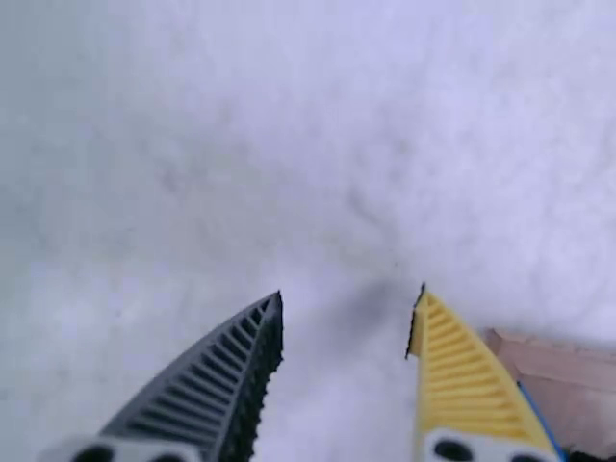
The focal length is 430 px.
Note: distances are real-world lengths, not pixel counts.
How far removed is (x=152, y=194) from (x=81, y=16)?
0.050 meters

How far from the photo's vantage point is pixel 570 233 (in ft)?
0.423

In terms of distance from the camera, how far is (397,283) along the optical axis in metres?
0.133

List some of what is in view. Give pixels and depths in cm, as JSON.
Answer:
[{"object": "table", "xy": [289, 144], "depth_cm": 12.3}]

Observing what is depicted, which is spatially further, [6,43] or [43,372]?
[43,372]

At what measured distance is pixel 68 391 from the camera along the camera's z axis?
0.466 feet

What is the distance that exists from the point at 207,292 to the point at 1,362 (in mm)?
72

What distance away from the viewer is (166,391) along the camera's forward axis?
8.7 centimetres

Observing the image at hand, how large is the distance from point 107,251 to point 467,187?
0.108 m

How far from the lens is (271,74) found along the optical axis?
11.9cm

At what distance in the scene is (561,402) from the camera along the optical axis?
0.137m

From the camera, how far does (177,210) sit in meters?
0.128

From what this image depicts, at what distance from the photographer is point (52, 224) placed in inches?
5.07

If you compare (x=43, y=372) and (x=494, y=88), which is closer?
(x=494, y=88)

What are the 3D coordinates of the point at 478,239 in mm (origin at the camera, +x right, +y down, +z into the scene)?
(51, 2, 129)

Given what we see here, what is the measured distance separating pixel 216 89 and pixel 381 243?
0.212ft

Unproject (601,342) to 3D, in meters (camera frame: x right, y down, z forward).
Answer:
(0.093, 0.035, 0.138)
